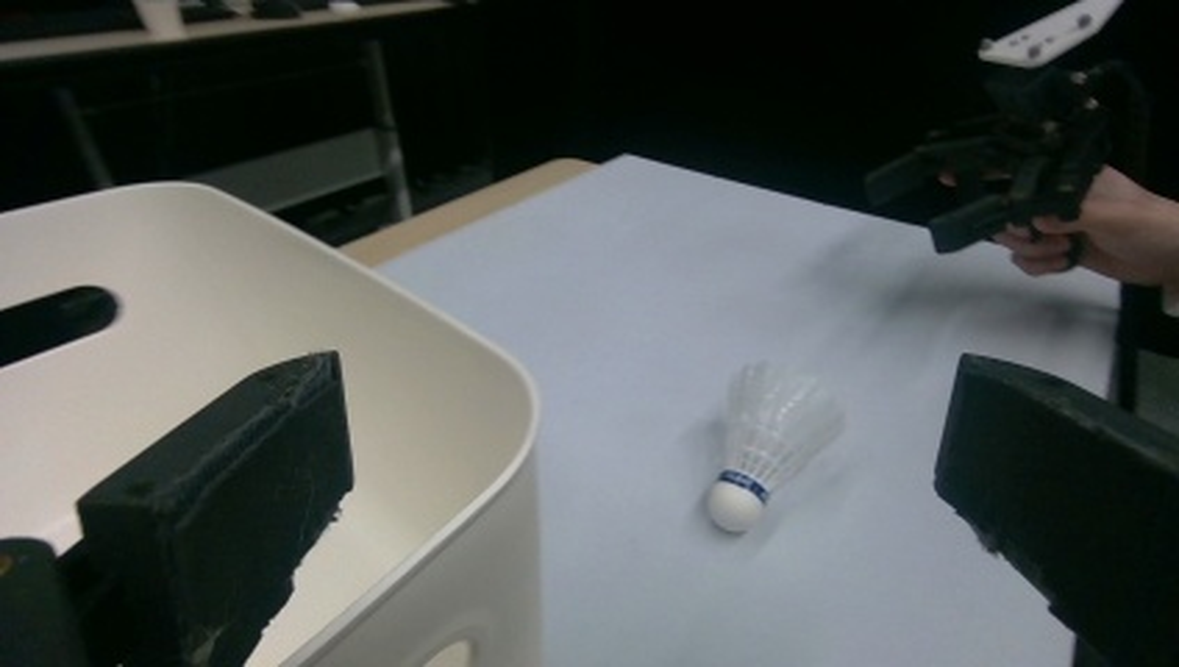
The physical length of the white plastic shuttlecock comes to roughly 72 mm.
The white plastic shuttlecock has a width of 44 mm.
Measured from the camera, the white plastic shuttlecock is 298 mm away.
